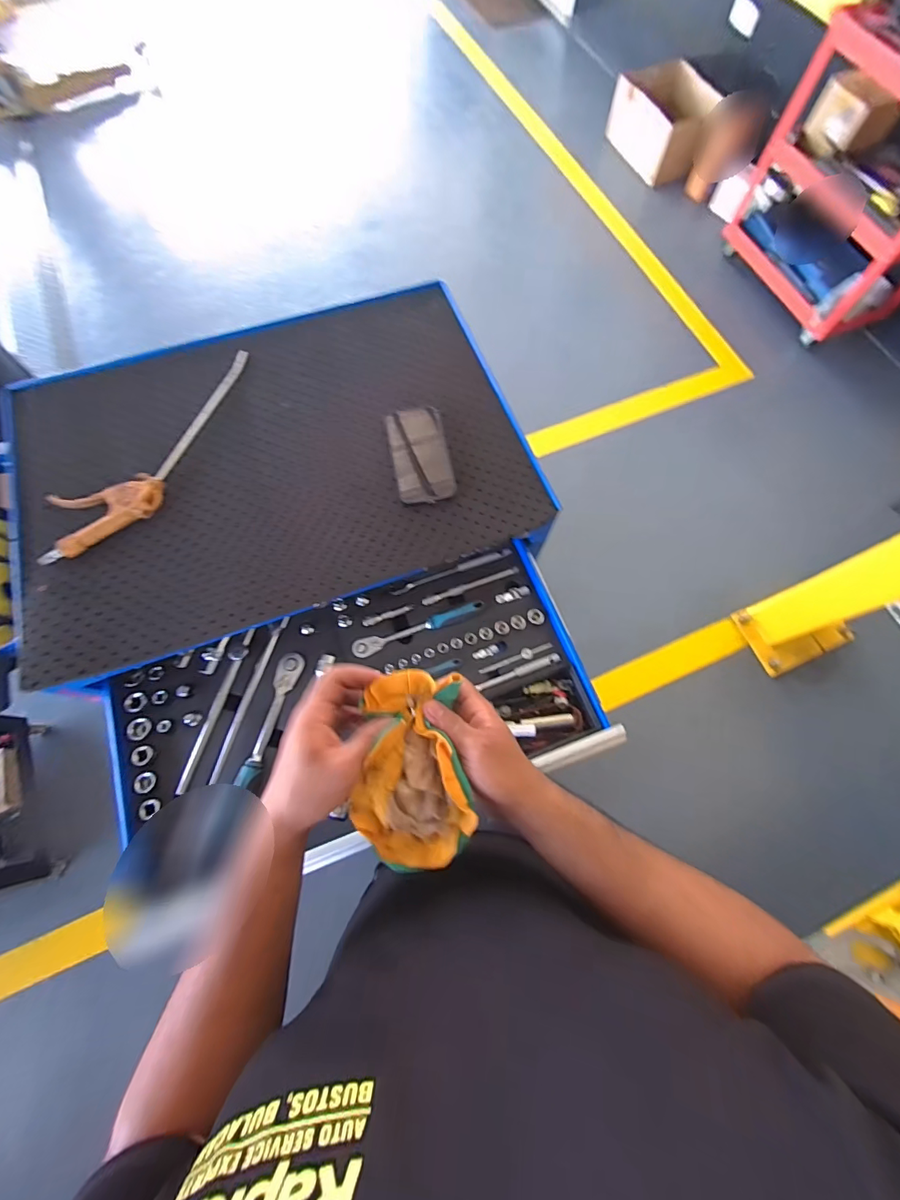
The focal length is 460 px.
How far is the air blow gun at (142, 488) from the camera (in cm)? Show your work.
Endpoints: (249, 353), (39, 564)
True size ≈ 40.5 cm
Size in pixels = √((249 - 39)² + (564 - 353)²) = 298 px
Depth = focal length × true size / size in pixels = 460 × 40.5 / 298 = 62.5 cm
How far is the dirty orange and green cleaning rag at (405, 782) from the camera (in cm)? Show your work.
Endpoints: (395, 671), (422, 871)
True size ≈ 17.3 cm
Size in pixels = √((422 - 395)² + (871 - 671)²) = 202 px
Depth = focal length × true size / size in pixels = 460 × 17.3 / 202 = 39.4 cm
